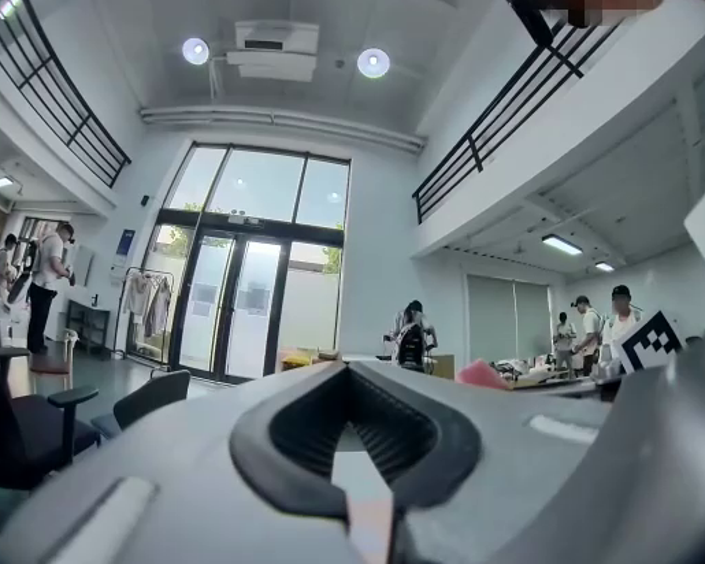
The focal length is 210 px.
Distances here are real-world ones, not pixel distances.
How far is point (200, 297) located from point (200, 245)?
2.753ft

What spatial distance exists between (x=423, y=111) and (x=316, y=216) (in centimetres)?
275.3

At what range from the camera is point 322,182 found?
3.493 metres

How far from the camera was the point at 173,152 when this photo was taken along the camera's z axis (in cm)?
264.3

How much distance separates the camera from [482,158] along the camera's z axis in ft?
6.461

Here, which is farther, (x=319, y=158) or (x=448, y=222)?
(x=319, y=158)

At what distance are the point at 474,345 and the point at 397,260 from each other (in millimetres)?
2058

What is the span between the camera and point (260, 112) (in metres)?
2.759

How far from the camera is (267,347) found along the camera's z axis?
279.0 centimetres

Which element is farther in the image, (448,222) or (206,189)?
(206,189)

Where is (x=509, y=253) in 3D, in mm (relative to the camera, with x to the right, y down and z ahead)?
(3012, -477, 3427)

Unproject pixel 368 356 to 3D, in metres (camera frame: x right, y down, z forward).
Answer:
(0.226, 1.020, 2.777)

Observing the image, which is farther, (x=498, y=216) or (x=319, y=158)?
(x=319, y=158)

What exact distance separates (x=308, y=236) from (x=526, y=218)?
10.205 feet

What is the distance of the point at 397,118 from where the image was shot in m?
3.560

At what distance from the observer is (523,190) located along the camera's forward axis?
4.791 feet

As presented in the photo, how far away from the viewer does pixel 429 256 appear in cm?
339.5

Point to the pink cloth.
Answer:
(485, 374)
